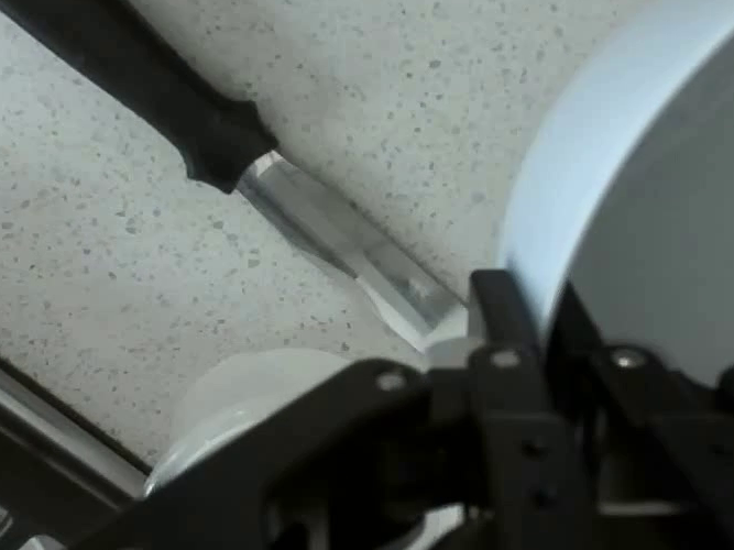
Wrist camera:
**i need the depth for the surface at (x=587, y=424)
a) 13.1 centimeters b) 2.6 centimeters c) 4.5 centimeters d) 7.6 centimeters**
a)

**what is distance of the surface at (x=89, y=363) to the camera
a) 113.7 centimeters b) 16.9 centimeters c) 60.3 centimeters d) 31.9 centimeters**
d)

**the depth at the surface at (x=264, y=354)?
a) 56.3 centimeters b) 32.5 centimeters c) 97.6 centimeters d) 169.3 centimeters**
b)

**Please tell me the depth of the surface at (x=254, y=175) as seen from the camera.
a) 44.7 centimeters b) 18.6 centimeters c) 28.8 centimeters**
c)

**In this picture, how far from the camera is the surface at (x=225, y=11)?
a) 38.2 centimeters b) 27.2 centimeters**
b)

